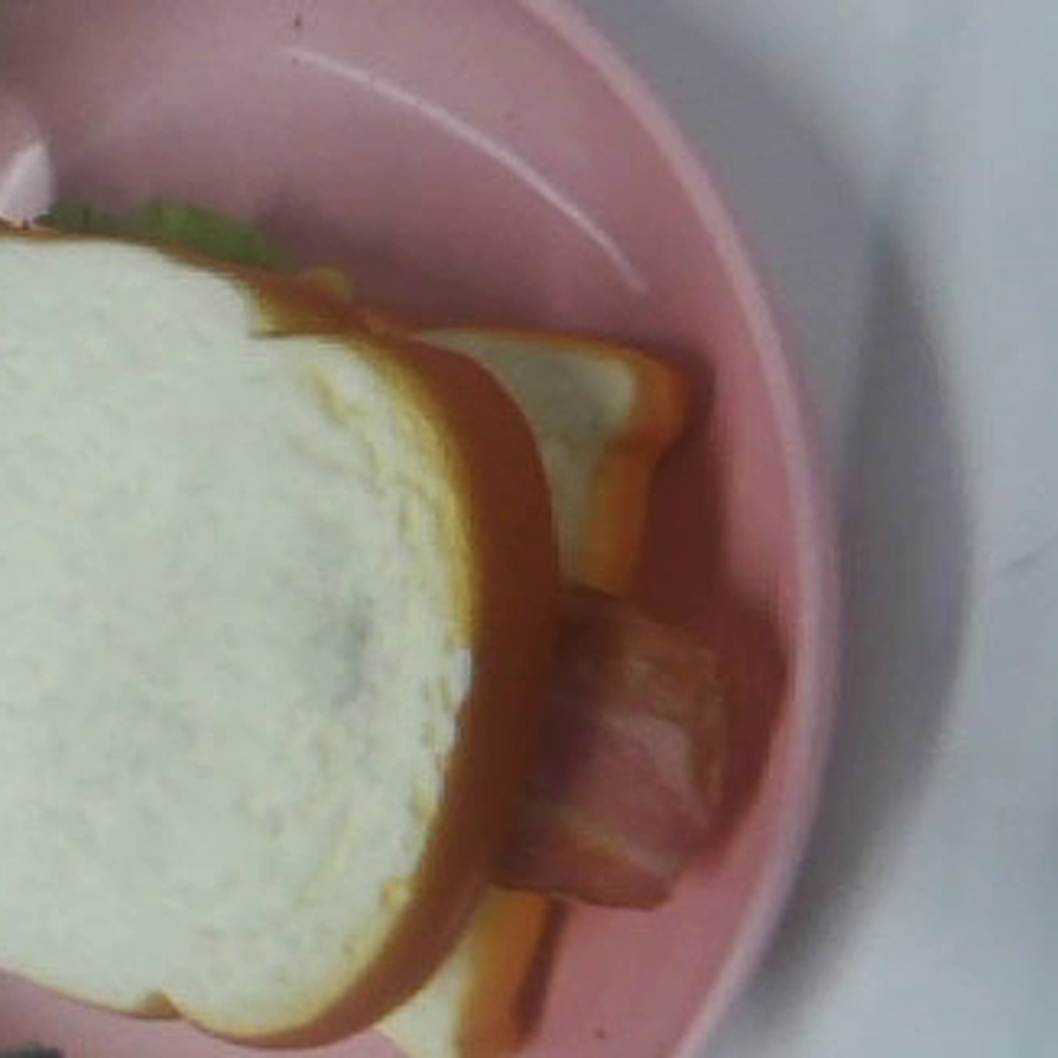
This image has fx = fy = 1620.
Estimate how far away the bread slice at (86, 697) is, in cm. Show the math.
Actual size ~ 10.1 cm
Edge pixels: (11, 969), (208, 262)
Apparent size = sqrt((208 - 11)**2 + (969 - 262)**2) = 734 px
Distance = focal length * actual size / apparent size = 1620 * 10.1 / 734 = 22.3 cm
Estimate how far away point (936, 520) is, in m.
0.226
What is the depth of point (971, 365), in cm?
22.2
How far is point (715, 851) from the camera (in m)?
0.219
